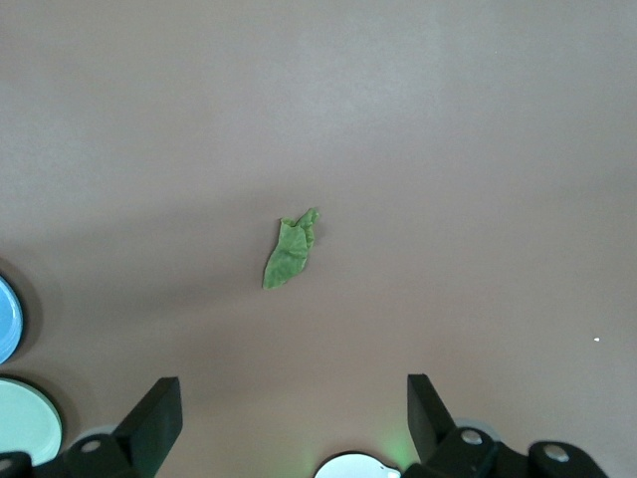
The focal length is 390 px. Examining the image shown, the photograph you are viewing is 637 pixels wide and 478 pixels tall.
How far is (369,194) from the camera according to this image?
58.6 centimetres

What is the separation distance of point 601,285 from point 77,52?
2.890ft

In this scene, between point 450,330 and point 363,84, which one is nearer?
point 363,84

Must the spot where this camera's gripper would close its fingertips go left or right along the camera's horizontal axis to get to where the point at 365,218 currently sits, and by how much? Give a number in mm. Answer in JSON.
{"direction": "right", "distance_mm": 80}

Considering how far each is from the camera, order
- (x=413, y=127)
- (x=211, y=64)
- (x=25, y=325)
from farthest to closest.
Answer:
(x=25, y=325) > (x=413, y=127) > (x=211, y=64)

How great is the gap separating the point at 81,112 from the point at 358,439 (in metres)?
0.695

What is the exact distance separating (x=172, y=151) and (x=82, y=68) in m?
0.159

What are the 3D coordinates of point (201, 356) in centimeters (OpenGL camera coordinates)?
(-19.7, -19.1, -63.5)

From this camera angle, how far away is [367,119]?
55.8 centimetres

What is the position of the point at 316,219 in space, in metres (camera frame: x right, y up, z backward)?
(-0.007, 0.032, -0.587)

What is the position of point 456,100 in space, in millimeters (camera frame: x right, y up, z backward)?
(197, 205, -558)

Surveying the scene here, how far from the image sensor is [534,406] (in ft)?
2.303

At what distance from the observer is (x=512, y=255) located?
2.048 ft

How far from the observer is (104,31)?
0.511 metres

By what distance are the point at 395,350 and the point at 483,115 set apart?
39.8 cm

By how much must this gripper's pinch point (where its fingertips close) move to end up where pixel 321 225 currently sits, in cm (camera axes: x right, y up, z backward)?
(1.3, 8.3, -43.0)

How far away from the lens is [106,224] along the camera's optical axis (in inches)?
22.56

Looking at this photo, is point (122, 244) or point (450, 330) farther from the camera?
point (450, 330)

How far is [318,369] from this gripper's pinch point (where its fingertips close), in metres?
0.516

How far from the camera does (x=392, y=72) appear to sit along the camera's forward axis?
0.544 metres

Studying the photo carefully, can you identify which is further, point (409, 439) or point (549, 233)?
point (409, 439)

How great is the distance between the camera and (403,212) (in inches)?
23.45

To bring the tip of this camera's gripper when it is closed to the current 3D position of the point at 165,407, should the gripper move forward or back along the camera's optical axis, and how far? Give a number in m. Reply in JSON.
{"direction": "back", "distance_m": 0.029}

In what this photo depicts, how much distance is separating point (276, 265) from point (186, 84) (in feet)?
0.944

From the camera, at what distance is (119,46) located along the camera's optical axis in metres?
0.516

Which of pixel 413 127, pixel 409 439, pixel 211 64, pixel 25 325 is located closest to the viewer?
pixel 211 64

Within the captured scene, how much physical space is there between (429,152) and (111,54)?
0.466 metres
